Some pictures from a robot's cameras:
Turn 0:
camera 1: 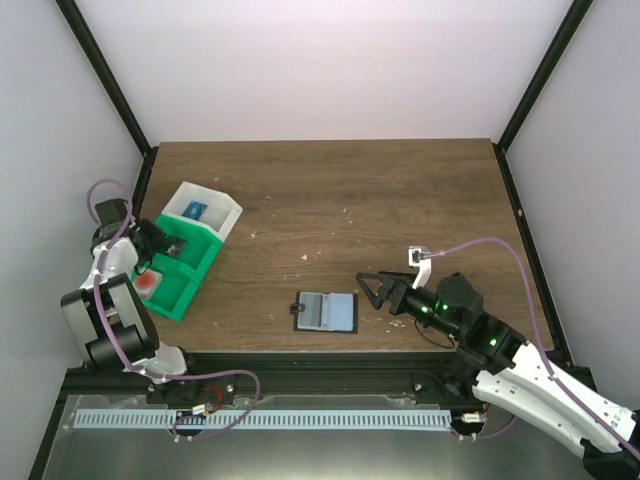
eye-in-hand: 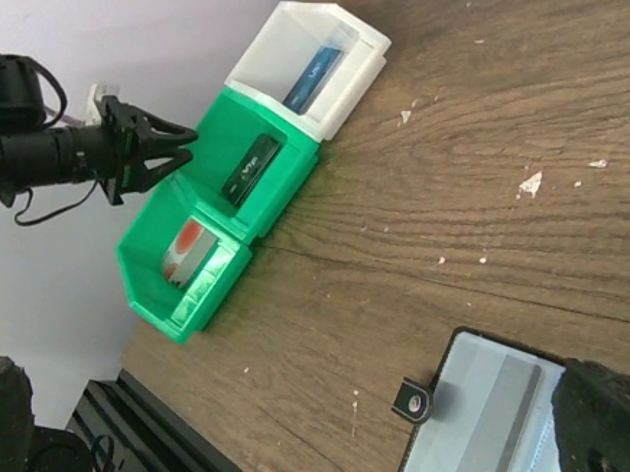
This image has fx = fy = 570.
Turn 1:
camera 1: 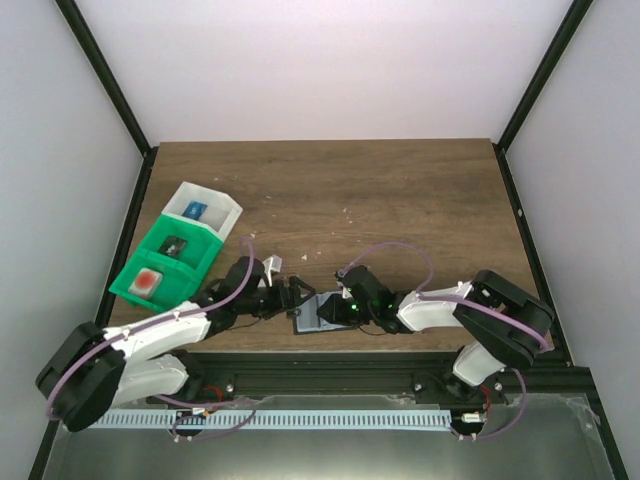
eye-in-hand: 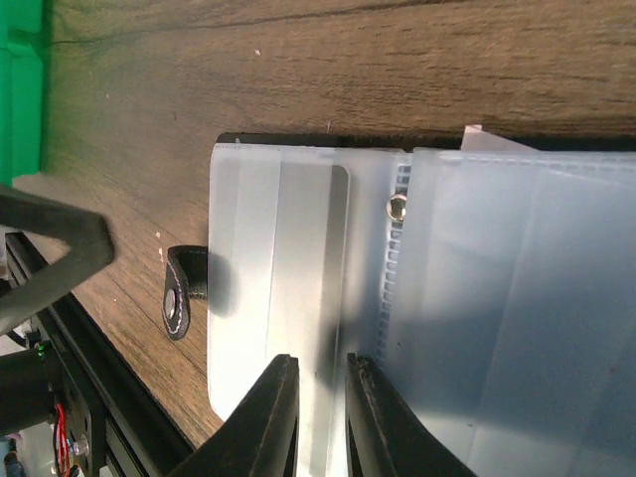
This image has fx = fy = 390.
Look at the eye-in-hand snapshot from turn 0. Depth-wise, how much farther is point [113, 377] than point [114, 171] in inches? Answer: 9.3
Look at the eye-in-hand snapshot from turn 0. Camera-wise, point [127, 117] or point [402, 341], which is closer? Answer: point [402, 341]
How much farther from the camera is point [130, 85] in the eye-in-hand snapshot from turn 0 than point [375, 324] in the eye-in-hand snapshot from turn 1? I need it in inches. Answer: 26.5
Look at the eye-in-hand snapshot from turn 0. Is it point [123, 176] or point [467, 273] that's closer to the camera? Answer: point [467, 273]
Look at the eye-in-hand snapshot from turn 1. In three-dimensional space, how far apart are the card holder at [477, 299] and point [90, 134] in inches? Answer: 9.9
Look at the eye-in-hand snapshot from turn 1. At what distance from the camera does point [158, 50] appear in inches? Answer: 6.6
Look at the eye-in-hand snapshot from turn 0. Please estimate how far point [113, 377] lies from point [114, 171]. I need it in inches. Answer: 14.2
